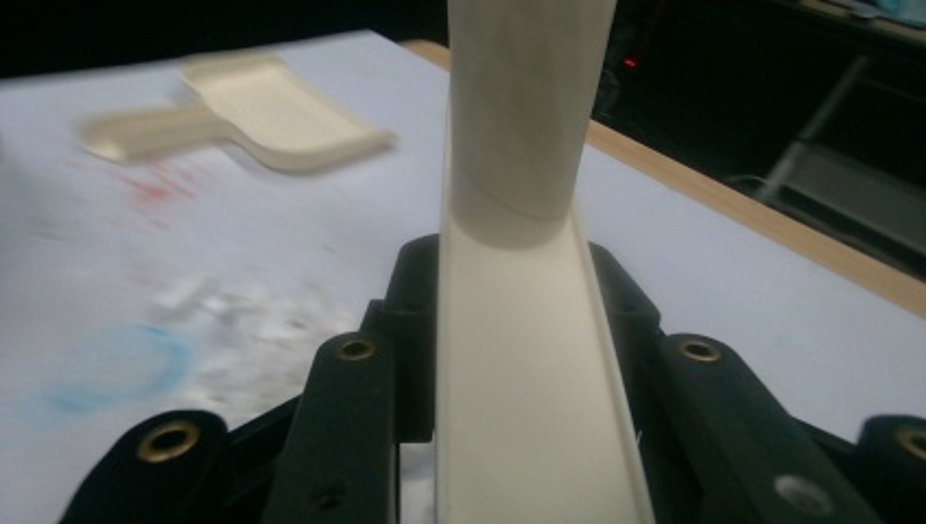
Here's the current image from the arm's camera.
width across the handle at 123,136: 3.1 cm
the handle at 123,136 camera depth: 30.2 cm
